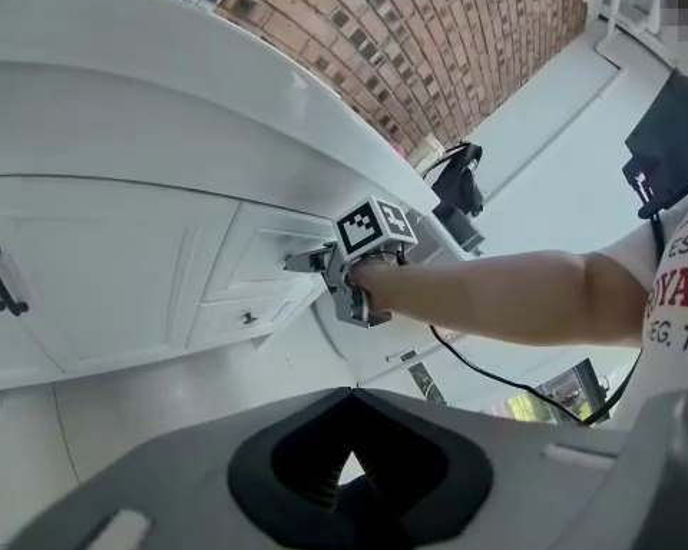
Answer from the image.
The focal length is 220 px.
Prompt: For this image, is the spot at pixel (182, 420) less than 20 cm away from the camera? (yes/no)
Response: No

Prompt: Going by depth from the camera, is the spot at pixel (397, 244) the nearer one relative to the spot at pixel (194, 135)? (yes/no)
Response: No

Prompt: Which of the spot at pixel (393, 168) and the spot at pixel (541, 229) is the camera farther from?
Response: The spot at pixel (541, 229)

Prompt: Tell me: the spot at pixel (407, 284) or the spot at pixel (209, 343), which is nearer the camera?
Response: The spot at pixel (407, 284)

Prompt: Distance between the spot at pixel (397, 244) and the spot at pixel (209, 343) please
Response: 54.4 cm

